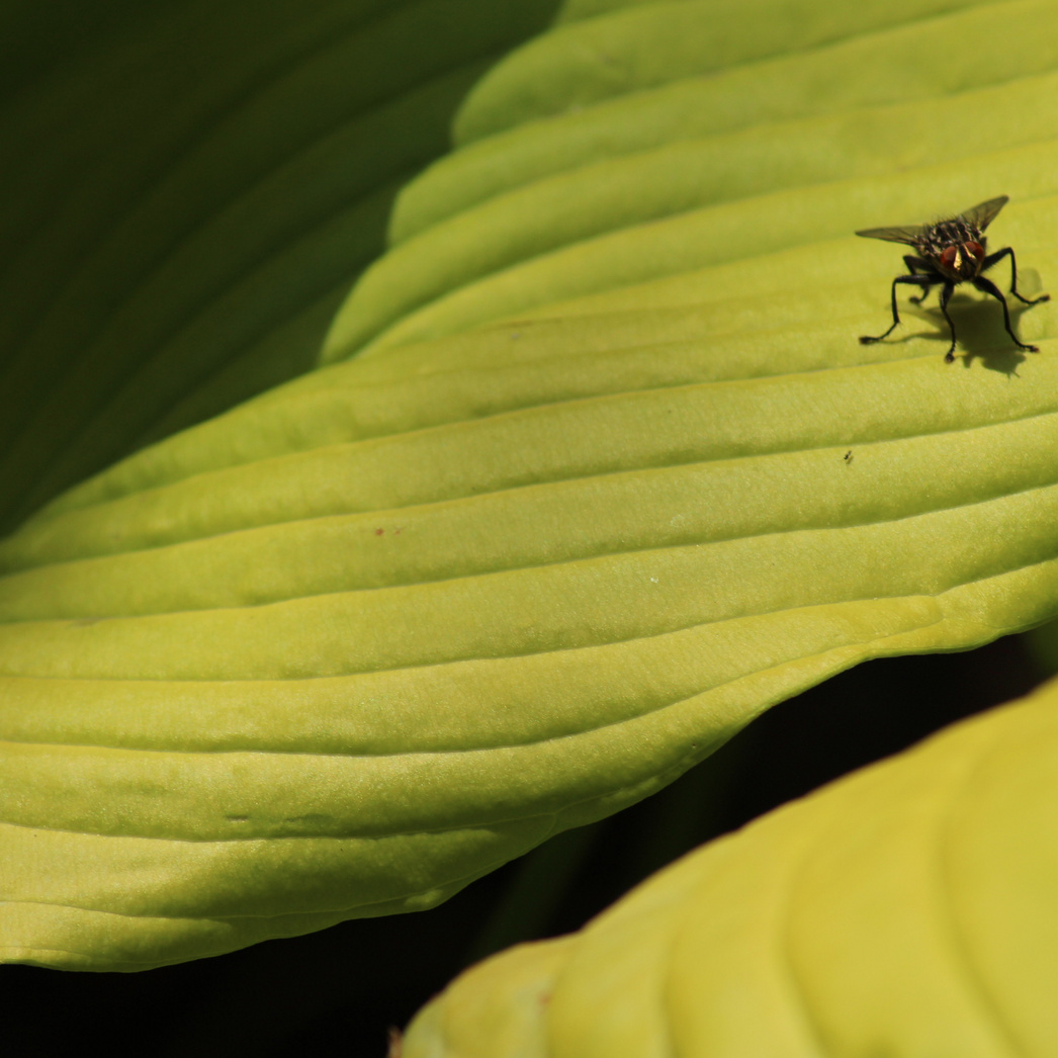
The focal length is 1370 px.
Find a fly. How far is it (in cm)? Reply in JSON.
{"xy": [951, 264], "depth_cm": 8.7}
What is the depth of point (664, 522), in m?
0.079
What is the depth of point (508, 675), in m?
0.075
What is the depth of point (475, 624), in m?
0.077
